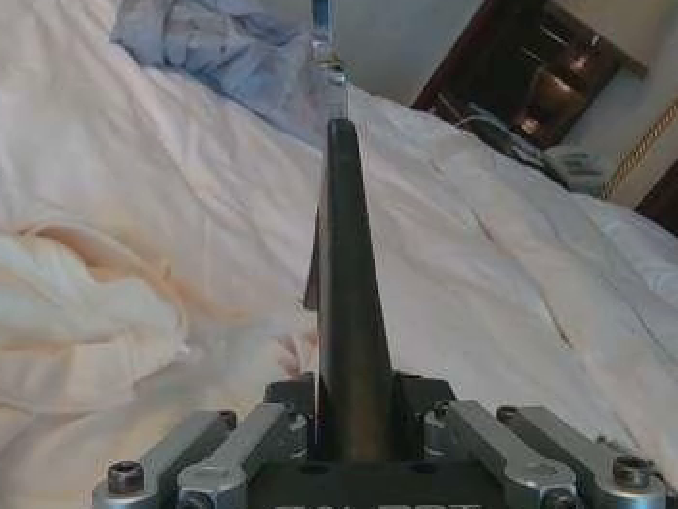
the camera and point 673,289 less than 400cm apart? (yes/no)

Yes

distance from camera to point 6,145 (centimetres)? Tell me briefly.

Point 6,145 has a depth from the camera of 65.6cm.

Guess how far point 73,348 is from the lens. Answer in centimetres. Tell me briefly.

Seen from the camera, point 73,348 lies at a depth of 49.0cm.

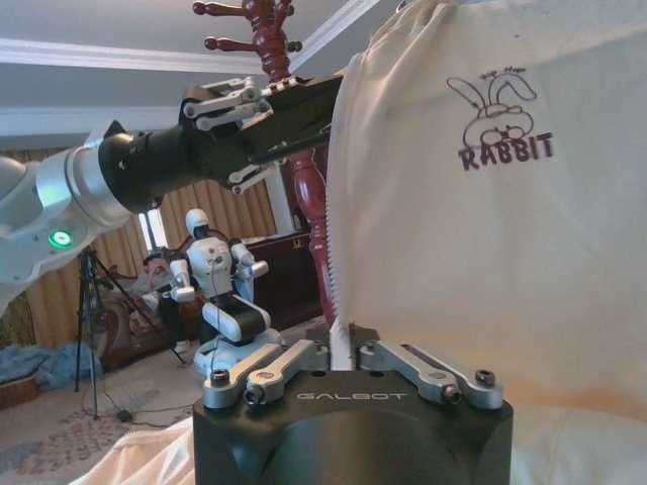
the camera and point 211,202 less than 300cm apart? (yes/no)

No

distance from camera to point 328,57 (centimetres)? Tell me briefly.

Point 328,57 has a depth from the camera of 404.7cm.

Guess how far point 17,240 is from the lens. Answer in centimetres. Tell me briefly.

Seen from the camera, point 17,240 lies at a depth of 30.2cm.

